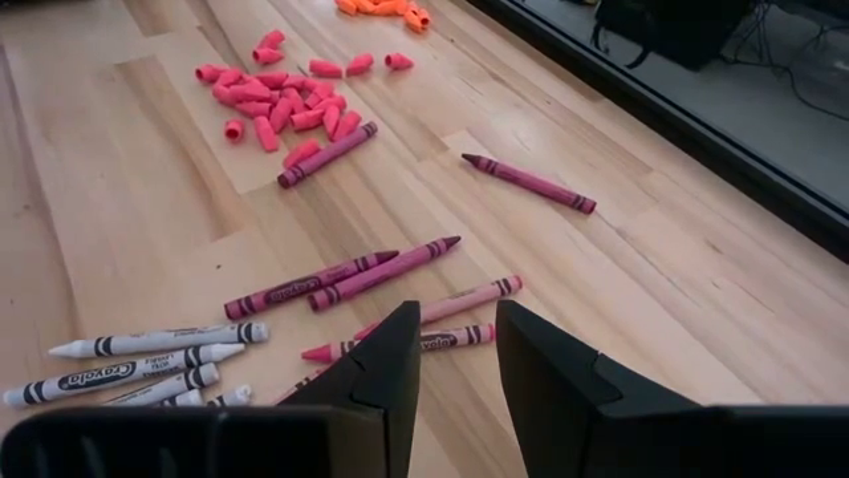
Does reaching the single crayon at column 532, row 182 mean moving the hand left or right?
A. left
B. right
B.

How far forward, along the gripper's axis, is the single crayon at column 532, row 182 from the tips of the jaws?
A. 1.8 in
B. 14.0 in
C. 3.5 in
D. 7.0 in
D.

